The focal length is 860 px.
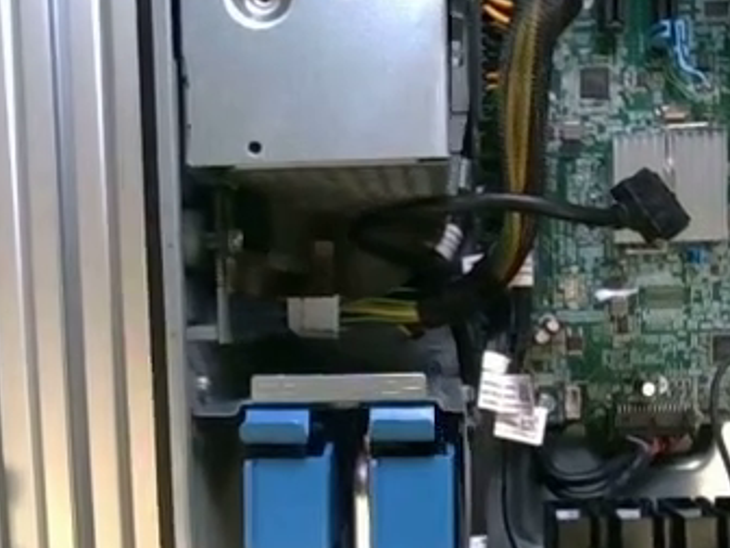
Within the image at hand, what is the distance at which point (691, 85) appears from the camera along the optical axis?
1.128 feet

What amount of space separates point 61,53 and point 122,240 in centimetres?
8.6

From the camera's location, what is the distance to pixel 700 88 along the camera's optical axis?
34.3 centimetres

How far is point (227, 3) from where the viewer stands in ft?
0.69

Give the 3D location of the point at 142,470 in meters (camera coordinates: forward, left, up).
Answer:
(0.382, 0.100, -0.089)

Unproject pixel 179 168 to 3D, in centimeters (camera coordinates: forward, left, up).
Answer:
(20.9, 4.4, 2.5)

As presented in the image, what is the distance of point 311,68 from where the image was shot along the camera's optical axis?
0.21 m

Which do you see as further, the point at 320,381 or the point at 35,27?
the point at 35,27

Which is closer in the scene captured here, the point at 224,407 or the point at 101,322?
the point at 224,407

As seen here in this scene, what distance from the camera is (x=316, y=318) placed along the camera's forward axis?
0.27 meters

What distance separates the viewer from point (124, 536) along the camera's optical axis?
15.02 inches

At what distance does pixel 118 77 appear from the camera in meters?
0.39

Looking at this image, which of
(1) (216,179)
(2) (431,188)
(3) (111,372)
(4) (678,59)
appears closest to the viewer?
(1) (216,179)

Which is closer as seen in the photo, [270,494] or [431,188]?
[270,494]

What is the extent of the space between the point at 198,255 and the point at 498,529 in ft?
0.66

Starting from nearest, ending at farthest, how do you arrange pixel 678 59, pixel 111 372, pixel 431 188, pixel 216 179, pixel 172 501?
pixel 172 501
pixel 216 179
pixel 431 188
pixel 678 59
pixel 111 372

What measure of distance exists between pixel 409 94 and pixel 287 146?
3.1 cm

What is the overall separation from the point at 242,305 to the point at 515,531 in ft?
0.62

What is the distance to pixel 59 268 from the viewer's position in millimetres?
389

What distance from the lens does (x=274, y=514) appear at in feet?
0.70

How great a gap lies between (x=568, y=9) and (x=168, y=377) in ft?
0.55

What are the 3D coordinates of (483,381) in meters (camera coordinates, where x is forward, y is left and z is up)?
(0.288, -0.040, -0.037)

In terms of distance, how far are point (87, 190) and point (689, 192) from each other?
0.837ft
